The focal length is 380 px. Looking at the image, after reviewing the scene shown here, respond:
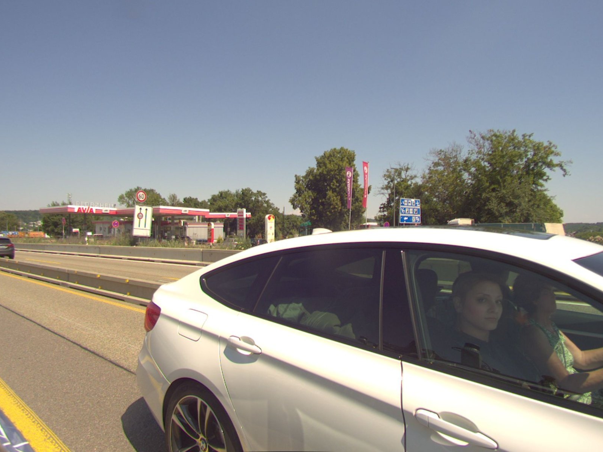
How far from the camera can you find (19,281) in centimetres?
1166

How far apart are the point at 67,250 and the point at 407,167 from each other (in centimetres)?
4538

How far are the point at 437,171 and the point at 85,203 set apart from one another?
46373 mm

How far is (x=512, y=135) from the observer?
48.0 metres

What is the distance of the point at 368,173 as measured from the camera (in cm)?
3512

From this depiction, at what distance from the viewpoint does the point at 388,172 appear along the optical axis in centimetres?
5883

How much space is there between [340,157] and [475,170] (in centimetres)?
1668

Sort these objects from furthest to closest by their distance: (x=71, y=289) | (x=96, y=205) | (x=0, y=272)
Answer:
(x=96, y=205), (x=0, y=272), (x=71, y=289)

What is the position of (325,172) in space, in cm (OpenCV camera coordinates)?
(241, -531, 3848)

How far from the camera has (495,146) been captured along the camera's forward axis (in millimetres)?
42847

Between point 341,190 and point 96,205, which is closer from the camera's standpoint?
point 341,190

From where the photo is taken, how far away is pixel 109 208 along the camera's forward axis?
52037 millimetres

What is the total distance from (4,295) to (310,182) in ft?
112

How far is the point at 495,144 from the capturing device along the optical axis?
141 ft

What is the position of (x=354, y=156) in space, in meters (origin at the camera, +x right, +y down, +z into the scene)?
(5.63, -7.19, 40.36)

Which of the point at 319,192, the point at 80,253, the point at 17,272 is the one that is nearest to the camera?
the point at 17,272

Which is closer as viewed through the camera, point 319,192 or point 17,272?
point 17,272

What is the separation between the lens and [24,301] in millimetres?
7979

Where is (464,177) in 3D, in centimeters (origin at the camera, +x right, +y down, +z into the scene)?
(1934, -554, 4548)

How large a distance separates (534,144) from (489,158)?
7.57 m

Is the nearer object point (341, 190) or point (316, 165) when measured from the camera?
point (341, 190)

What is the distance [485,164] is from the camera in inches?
1647

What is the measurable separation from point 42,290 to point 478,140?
48.6m
